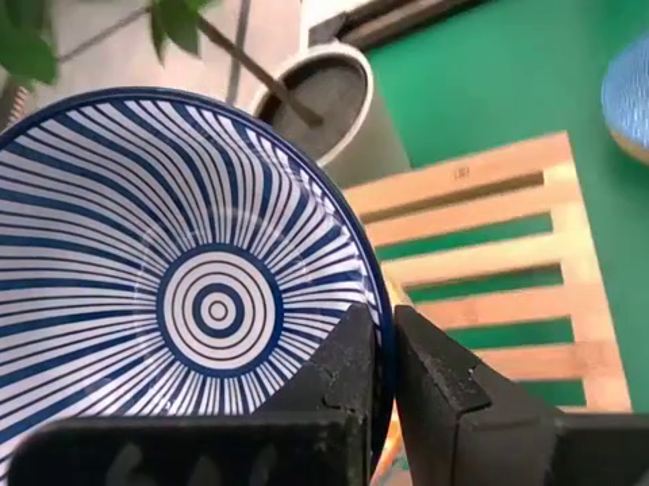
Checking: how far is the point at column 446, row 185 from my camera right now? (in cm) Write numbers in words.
Twenty-four centimetres.
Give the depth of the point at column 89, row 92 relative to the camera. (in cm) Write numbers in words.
Twelve centimetres.
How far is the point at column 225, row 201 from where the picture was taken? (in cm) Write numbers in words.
Thirteen centimetres.
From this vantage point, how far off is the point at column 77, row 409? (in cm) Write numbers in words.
Fourteen centimetres.
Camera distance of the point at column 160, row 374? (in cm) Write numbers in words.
Fourteen centimetres.
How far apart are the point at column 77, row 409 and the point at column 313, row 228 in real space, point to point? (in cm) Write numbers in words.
Nine centimetres.
